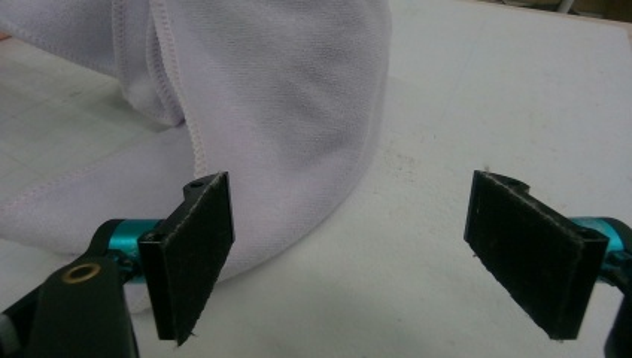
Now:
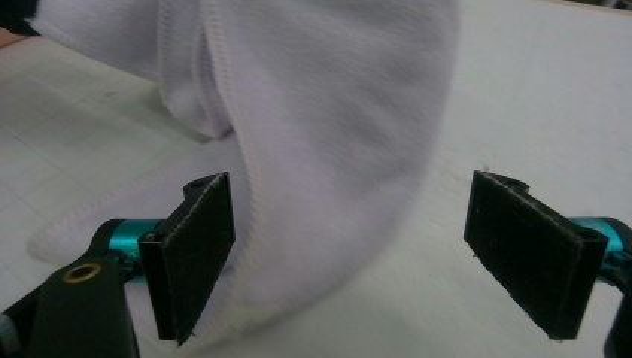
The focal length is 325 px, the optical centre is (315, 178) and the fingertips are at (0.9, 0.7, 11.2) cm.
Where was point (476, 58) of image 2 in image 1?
[421, 52]
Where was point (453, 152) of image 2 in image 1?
[398, 134]
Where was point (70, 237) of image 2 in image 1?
[27, 212]
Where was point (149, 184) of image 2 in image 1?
[108, 168]
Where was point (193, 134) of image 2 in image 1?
[150, 126]
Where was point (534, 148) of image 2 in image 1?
[471, 128]
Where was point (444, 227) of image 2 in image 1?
[402, 206]
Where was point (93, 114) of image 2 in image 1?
[56, 111]
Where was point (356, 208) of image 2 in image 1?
[300, 179]
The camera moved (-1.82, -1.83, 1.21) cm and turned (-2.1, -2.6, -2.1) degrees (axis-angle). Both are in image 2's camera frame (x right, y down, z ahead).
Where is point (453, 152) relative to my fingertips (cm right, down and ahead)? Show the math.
Match in image 1: (398, 134)
Lens distortion: small
Without the rotation = (398, 134) rotated by (2.1, 2.6, 2.1) degrees = (416, 125)
Shift in x = 416 - 453 = -37 px
Pixels from centre = 416 - 315 = 101 px
Depth = (focal length · move right - pixels from centre · move ahead) / shift = (325 · (-1.82) - 101 · 1.21) / (-37) = (-591.5 - 122.21) / (-37) = -713.71 / (-37) = 19.3 cm
Right of the camera = (x - centre x) · depth / focal length = (453 - 315) · 19.3 / 325 = 8.2 cm
Down from the camera = (y - centre y) · depth / focal length = (152 - 178) · 19.3 / 325 = -1.5 cm
Offset = (right, down, depth) - fingertips = (8.2, -1.5, 19.3) - (0.9, 0.7, 11.2) = (7.3, -2.2, 8.1) cm
Would closing now pinch that exact spot? no
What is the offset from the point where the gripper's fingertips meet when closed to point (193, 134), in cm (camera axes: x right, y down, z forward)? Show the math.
Match in image 1: (150, 126)
Lens distortion: small
Without the rotation = (150, 126) rotated by (2.1, 2.6, 2.1) degrees = (169, 109)
Shift in y = 109 - 134 = -25 px
Pixels from centre = 109 - 178 = -69 px
Depth = (focal length · move down - pixels from centre · move ahead) / shift = (325 · (-1.83) - (-69) · 1.21) / (-25) = (-594.75 - (-83.49)) / (-25) = -511.26 / (-25) = 20.5 cm
Right of the camera = (x - centre x) · depth / focal length = (193 - 315) · 20.5 / 325 = -7.7 cm
Down from the camera = (y - centre y) · depth / focal length = (134 - 178) · 20.5 / 325 = -2.8 cm
Offset = (right, down, depth) - fingertips = (-7.7, -2.8, 20.5) - (0.9, 0.7, 11.2) = (-8.6, -3.5, 9.3) cm
Would closing now pinch that exact spot? no
